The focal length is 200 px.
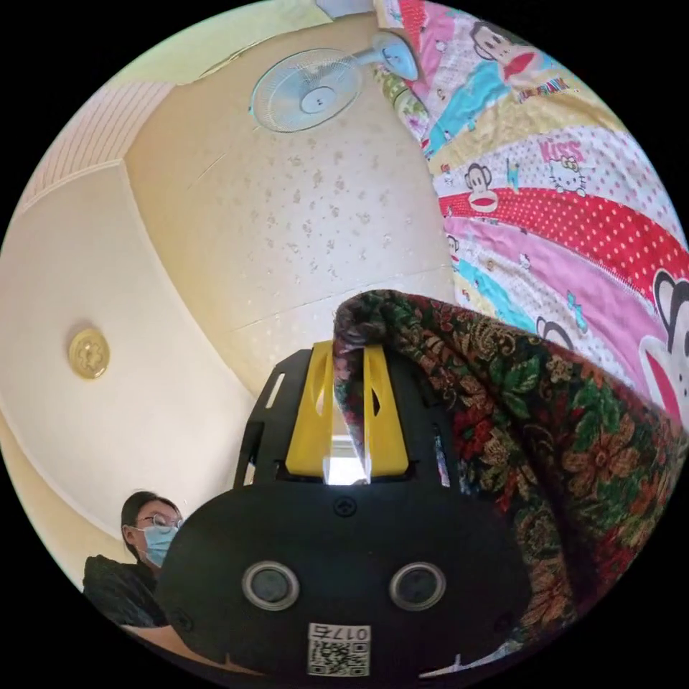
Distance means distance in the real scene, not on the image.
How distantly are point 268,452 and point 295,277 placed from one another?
138.3 centimetres

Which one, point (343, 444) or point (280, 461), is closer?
point (280, 461)

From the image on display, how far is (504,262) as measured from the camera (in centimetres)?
47.2

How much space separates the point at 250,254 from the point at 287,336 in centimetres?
72.4

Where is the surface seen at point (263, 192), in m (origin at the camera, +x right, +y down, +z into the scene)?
(-0.511, -0.979, 0.952)

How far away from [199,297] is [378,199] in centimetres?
167.9

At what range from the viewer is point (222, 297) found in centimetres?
149.4

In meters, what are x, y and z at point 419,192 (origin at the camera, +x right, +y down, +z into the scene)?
(0.391, -0.848, 0.836)

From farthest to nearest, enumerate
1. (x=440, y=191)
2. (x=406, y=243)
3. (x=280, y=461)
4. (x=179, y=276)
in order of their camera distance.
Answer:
(x=179, y=276) > (x=406, y=243) > (x=440, y=191) > (x=280, y=461)

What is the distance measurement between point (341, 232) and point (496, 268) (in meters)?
0.86

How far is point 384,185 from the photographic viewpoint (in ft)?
2.79

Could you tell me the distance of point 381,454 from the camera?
0.207 feet

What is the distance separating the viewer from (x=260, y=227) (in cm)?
110.0

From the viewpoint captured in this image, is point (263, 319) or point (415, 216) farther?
point (263, 319)

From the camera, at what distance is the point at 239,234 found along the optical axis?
113.8 centimetres

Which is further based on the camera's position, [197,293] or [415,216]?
[197,293]

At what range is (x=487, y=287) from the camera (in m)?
0.66

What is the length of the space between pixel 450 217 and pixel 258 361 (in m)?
1.96

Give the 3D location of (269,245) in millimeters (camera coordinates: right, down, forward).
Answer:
(-510, -697, 1170)

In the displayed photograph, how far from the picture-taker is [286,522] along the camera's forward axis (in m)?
0.04

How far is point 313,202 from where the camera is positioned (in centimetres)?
96.6

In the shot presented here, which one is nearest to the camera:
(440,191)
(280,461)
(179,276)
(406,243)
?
(280,461)

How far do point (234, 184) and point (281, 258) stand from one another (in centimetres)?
64.2
